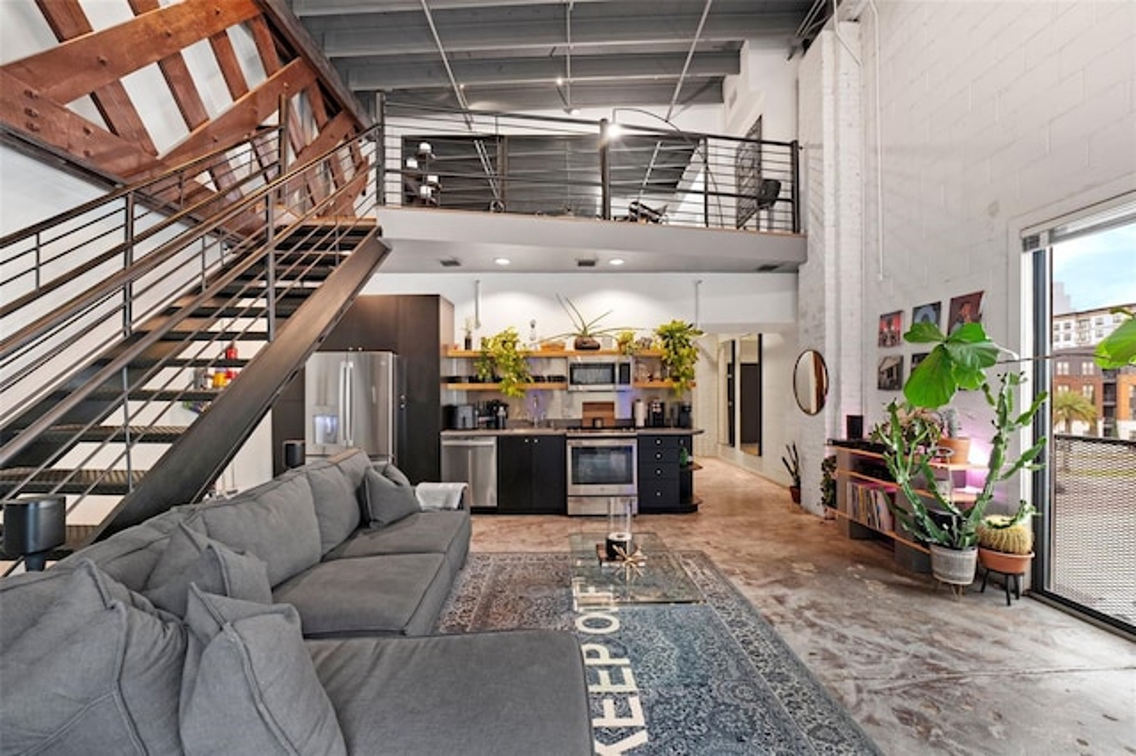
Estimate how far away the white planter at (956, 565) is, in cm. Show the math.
Edge pixels: (930, 565), (977, 565)
Physical size ≈ 29.4 cm
Size in pixels = 977 − 930 = 47 px
Focal length ≈ 540 px
Depth = focal length × physical size ÷ size in pixels = 540 × 29.4 ÷ 47 = 337.8 cm
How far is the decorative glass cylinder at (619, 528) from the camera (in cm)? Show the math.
Edge pixels: (619, 496), (619, 560)
Physical size ≈ 39.3 cm
Size in pixels = 560 − 496 = 64 px
Depth = focal length × physical size ÷ size in pixels = 540 × 39.3 ÷ 64 = 331.6 cm
